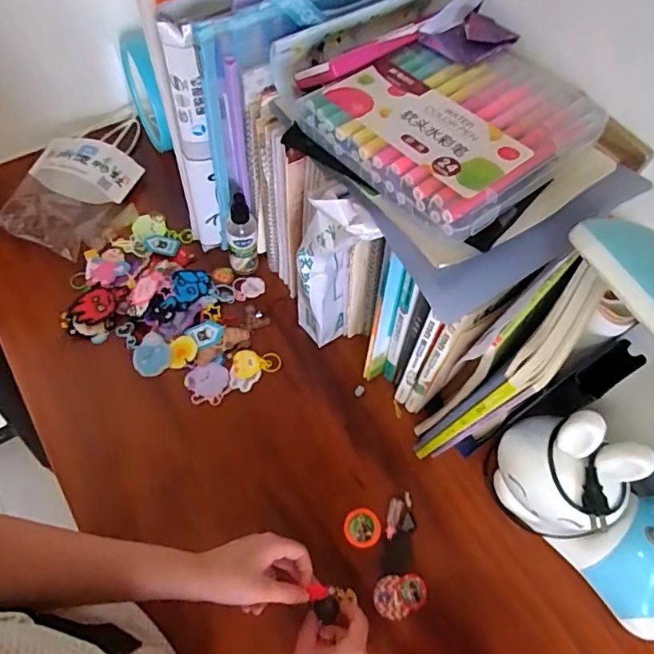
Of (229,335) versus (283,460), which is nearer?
(283,460)

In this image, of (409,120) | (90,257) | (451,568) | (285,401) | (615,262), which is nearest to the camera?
(615,262)

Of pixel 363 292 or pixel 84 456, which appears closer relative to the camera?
pixel 363 292

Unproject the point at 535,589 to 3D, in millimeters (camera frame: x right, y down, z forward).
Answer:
(218, 274, 542)

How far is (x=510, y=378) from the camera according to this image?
1.246ft

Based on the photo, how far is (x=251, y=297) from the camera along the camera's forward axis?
69.9 cm

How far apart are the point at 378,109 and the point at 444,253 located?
5.11 inches

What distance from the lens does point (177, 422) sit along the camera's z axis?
62.3 centimetres

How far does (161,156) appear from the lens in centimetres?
83.3

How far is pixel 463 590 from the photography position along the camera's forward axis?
550mm

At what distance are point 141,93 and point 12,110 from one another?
33.4 cm

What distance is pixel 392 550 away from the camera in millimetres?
554

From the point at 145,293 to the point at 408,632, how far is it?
19.55 inches

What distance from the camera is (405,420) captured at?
631mm

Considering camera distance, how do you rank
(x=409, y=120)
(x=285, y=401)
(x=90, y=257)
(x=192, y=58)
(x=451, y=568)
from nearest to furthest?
(x=409, y=120) < (x=192, y=58) < (x=451, y=568) < (x=285, y=401) < (x=90, y=257)

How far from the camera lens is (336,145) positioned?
422mm

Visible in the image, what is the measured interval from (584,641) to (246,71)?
64.3cm

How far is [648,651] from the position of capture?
1.697 ft

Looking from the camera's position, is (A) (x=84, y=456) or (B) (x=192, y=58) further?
(A) (x=84, y=456)

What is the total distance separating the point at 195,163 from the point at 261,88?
0.389 feet

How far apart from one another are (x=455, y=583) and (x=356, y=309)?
0.321 meters

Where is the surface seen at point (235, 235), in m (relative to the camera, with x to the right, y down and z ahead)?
(-0.114, -0.114, 0.644)

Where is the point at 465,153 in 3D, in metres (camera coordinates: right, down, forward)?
(0.102, -0.128, 0.383)
